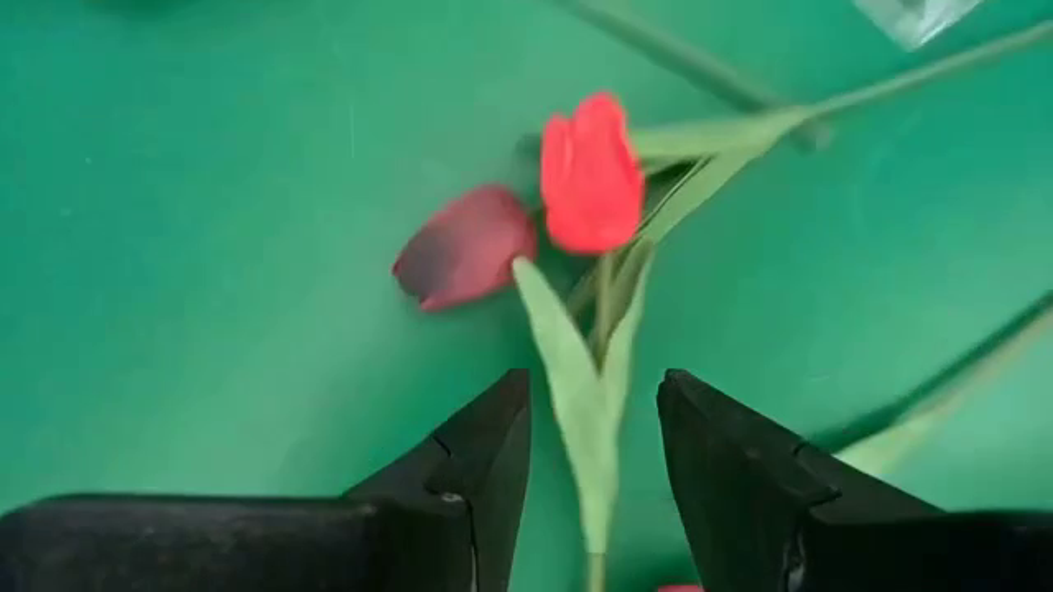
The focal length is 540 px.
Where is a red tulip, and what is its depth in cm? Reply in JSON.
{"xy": [451, 268], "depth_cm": 16.4}
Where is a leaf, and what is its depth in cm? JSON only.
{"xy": [747, 132], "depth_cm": 18.5}
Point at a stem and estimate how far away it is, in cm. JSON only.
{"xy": [839, 99], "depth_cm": 21.4}
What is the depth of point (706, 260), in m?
0.20
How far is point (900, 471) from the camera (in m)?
0.21
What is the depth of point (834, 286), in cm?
21.1
